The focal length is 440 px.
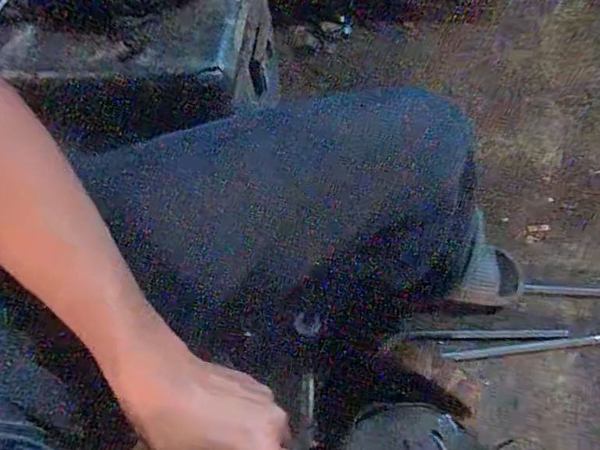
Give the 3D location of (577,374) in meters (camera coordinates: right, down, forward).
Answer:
(0.472, 0.255, 0.744)

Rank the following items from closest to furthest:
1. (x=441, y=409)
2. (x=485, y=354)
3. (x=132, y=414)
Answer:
(x=132, y=414), (x=441, y=409), (x=485, y=354)

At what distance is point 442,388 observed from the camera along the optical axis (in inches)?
22.03

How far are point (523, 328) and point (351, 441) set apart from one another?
40.4cm

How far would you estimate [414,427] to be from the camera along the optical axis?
0.546m

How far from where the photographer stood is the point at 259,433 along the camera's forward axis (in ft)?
0.956

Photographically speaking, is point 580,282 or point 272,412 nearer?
point 272,412

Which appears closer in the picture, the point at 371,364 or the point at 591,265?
the point at 371,364

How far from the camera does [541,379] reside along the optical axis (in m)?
0.763

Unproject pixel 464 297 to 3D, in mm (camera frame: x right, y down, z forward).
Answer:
(292, 128, 775)

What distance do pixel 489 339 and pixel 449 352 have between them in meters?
0.078

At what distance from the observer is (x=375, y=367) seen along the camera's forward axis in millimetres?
558

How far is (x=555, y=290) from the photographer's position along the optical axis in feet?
2.549

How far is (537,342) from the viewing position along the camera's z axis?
749 mm

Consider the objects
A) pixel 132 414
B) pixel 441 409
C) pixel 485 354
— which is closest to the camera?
pixel 132 414

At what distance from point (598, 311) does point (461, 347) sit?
248 mm

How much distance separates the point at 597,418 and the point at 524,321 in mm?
189

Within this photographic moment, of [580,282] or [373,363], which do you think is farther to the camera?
[580,282]

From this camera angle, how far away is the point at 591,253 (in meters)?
0.800

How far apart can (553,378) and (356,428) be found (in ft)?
1.409

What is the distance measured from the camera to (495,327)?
764 millimetres

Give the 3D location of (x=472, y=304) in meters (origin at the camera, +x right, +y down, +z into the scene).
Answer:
(0.305, 0.140, 0.775)
